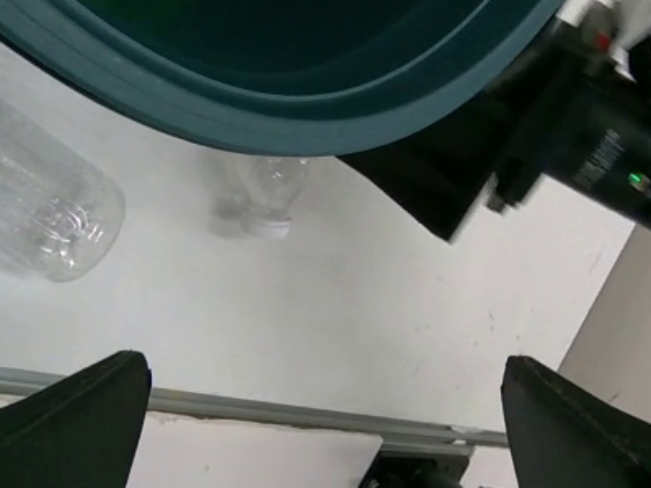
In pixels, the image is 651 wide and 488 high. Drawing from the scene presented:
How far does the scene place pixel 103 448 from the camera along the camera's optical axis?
12.4 cm

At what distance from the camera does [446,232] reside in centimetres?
29.3

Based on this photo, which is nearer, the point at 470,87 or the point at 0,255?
the point at 470,87

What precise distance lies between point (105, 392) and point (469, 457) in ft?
2.475

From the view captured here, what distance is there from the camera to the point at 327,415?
599mm

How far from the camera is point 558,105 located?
27.1 cm

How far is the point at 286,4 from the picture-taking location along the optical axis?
237mm

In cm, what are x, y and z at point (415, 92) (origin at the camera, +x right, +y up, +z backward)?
(2.5, 4.2, -18.3)

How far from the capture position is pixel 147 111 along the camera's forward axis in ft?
0.423

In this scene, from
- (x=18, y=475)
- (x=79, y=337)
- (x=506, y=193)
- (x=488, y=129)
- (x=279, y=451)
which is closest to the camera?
(x=18, y=475)

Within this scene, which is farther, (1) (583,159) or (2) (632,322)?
(2) (632,322)

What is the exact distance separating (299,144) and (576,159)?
18.1cm

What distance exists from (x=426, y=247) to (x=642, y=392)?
497 millimetres

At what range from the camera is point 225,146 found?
0.145 metres

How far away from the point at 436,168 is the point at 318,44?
99 millimetres

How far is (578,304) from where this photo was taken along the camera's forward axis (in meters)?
0.842

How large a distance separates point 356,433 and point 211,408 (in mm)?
186

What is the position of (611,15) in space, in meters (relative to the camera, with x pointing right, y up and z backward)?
(0.124, 0.099, -0.280)

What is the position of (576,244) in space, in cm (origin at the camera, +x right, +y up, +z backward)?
(30.8, 0.0, -77.6)

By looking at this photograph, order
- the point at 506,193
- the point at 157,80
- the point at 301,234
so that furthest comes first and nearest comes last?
the point at 301,234 → the point at 506,193 → the point at 157,80

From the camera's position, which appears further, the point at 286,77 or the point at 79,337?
the point at 79,337

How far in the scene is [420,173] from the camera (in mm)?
292

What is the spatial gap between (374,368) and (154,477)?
0.231 m
